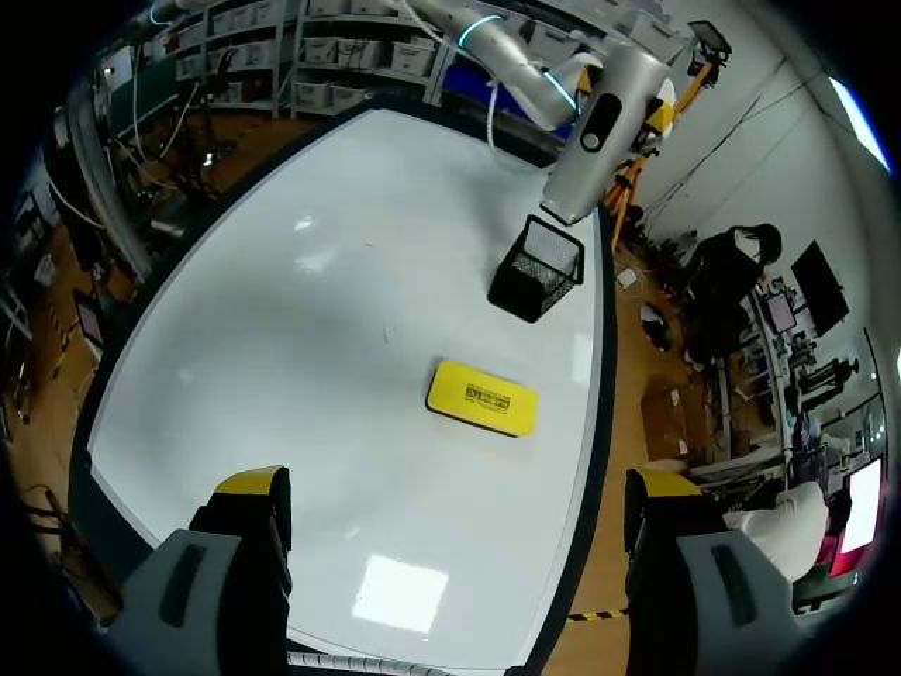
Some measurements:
With the gripper opened to 89 millimeters, will the yellow eraser fit between the fingers?

Yes

Compute the depth of the yellow eraser in camera coordinates.

283 millimeters

